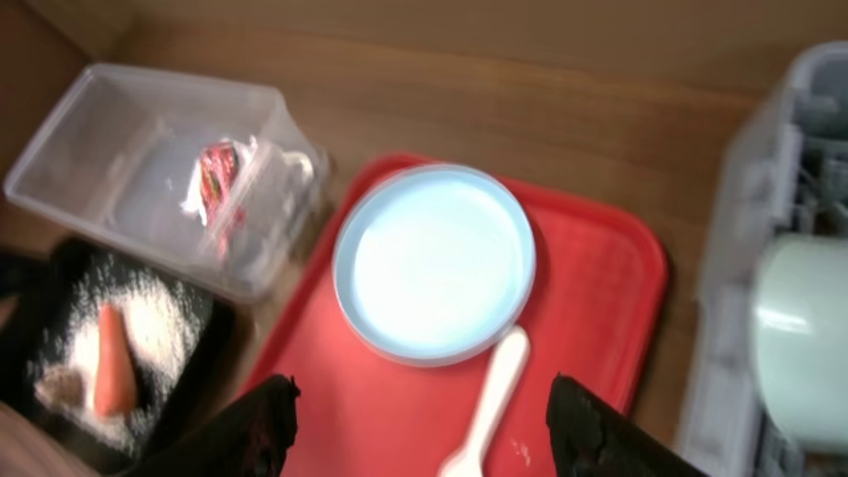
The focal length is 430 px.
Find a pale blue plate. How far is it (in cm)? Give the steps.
Pixel: (435, 260)
Edges: (350, 321), (521, 207)
Span in pixels = √((521 - 350)² + (321 - 207)²) = 206 px
Physical span ≈ 18.5 cm
Distance = focal length · physical span / span in pixels = 430 · 18.5 / 206 = 38.6 cm
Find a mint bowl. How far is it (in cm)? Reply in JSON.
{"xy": [802, 330], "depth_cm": 20.8}
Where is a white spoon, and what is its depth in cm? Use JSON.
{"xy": [490, 396], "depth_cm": 34.0}
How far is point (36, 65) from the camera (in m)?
0.652
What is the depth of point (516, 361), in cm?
34.3
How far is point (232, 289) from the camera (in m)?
0.434
